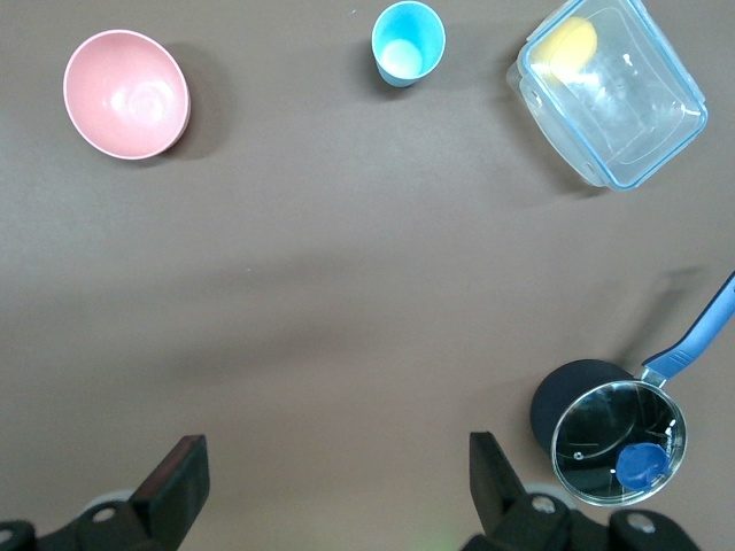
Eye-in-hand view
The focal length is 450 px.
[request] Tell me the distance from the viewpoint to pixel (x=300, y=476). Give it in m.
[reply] about 0.637 m
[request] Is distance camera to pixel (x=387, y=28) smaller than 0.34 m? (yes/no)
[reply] no
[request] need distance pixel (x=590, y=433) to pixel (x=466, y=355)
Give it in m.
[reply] about 0.206 m
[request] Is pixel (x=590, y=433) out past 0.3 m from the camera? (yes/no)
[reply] yes
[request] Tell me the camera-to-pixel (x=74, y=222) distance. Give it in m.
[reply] about 0.563 m
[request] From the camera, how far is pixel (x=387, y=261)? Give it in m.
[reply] about 0.583 m
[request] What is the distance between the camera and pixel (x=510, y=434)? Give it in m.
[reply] about 0.633 m
